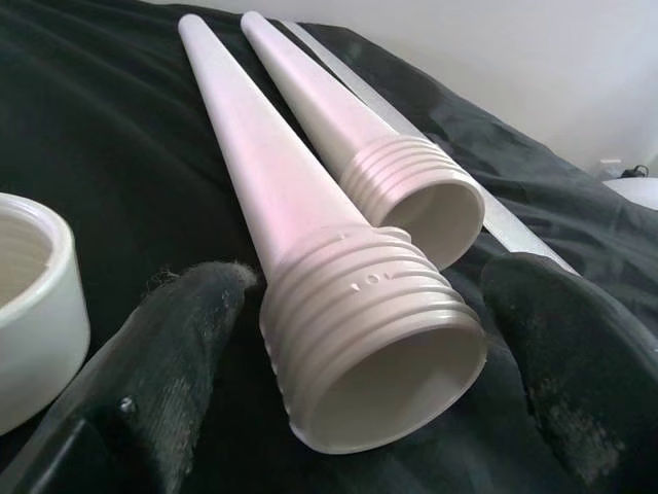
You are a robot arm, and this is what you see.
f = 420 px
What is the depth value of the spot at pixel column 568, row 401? about 67 mm
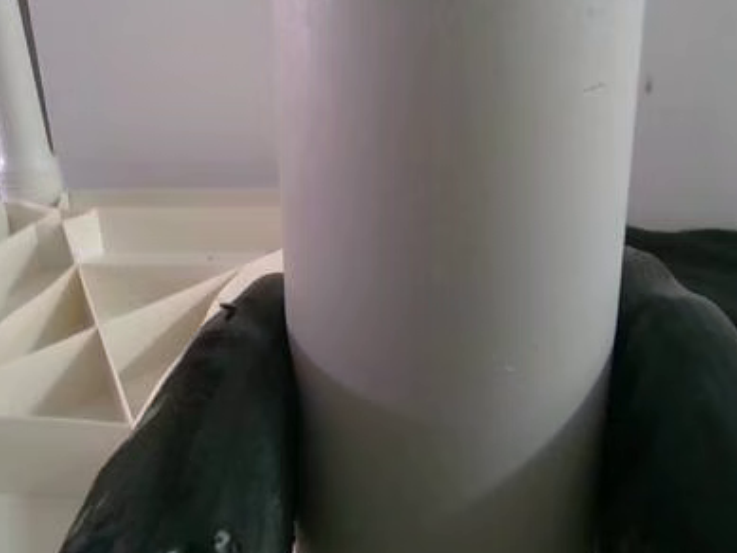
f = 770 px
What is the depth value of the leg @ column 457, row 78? about 60 mm
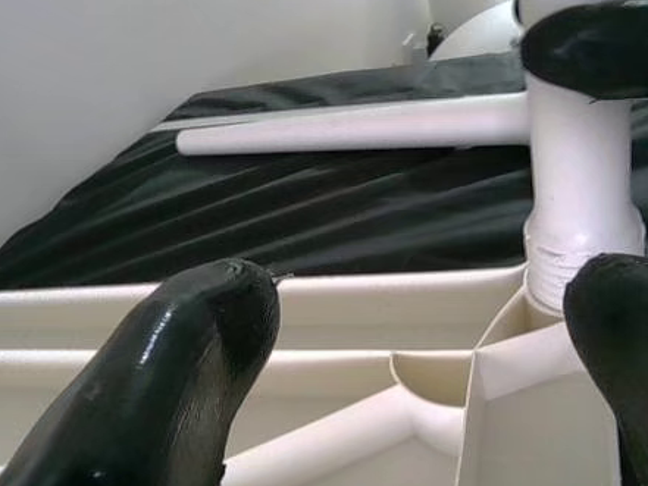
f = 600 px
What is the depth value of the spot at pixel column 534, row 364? about 252 mm
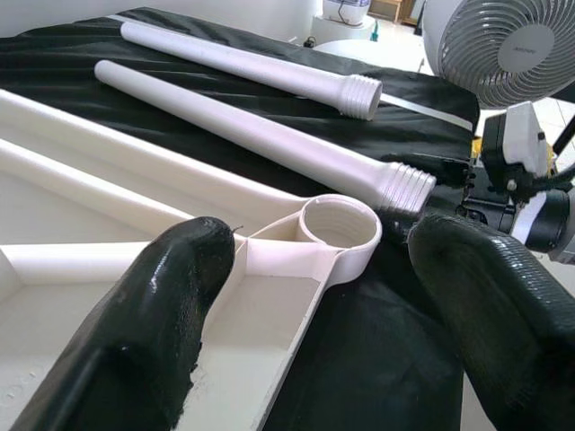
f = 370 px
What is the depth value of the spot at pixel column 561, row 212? about 265 mm
